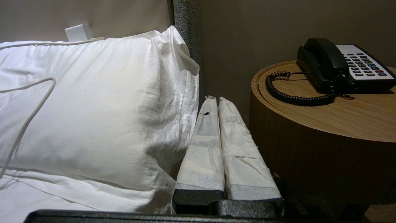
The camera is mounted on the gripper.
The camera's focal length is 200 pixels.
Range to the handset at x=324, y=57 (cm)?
I'd say 47.1 centimeters.
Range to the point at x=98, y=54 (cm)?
I'd say 43.4 centimeters.
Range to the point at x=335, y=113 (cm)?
I'd say 39.4 centimeters.
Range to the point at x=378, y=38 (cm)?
I'd say 66.7 centimeters.
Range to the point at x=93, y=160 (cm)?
I'd say 28.4 centimeters.
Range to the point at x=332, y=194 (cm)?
I'd say 39.6 centimeters.
